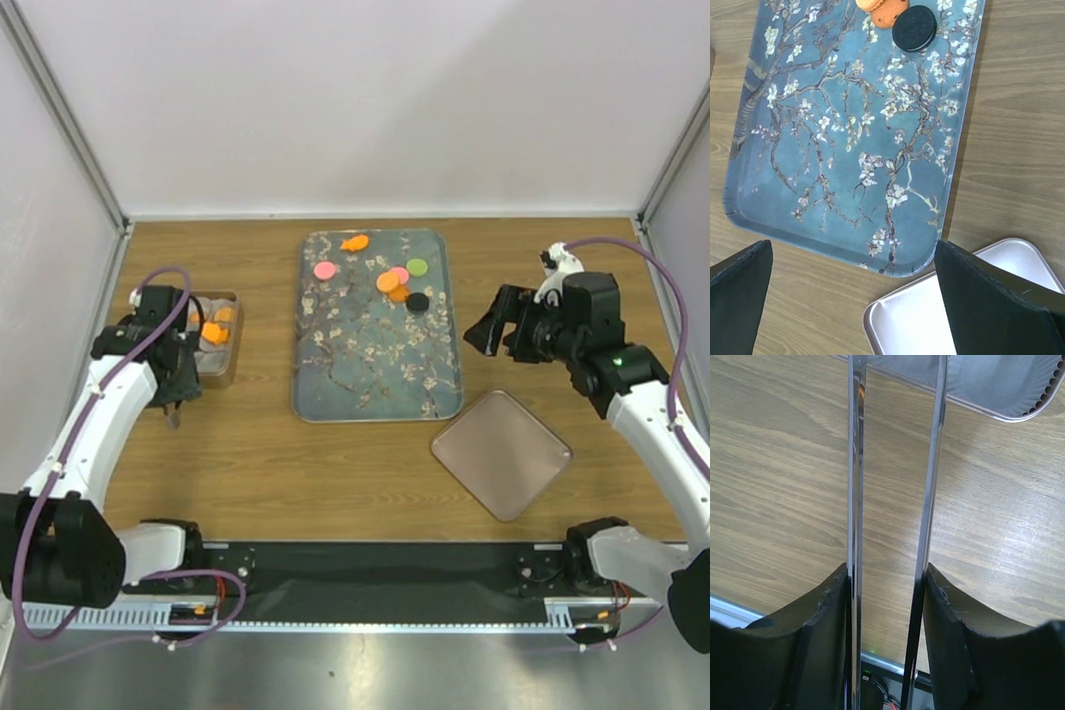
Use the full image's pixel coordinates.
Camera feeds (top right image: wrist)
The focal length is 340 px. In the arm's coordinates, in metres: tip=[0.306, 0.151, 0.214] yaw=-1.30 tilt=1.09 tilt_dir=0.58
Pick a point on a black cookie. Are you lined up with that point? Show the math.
Black cookie: pixel (913, 28)
Spot straight below the gripper: (957, 233)
Gap right in the picture ≈ -0.032 m
Gap up in the picture ≈ 0.211 m
Picture right, in the arm's axes = (cos(yaw), sin(yaw)) = (cos(-1.30), sin(-1.30)) = (0.267, -0.964)
Picture up, in the arm's axes = (-sin(yaw), cos(yaw)) = (0.964, 0.267)
Move = gap right * picture right + gap up * picture up = -0.032 * (0.267, -0.964) + 0.211 * (0.964, 0.267) = (0.195, 0.087) m
New position = tip + move = (0.306, 0.151) + (0.195, 0.087) = (0.501, 0.238) m
Distance to move = sqrt(0.195^2 + 0.087^2) = 0.214 m
Lined up (within 0.02 m)? 0.214 >= 0.02, so no
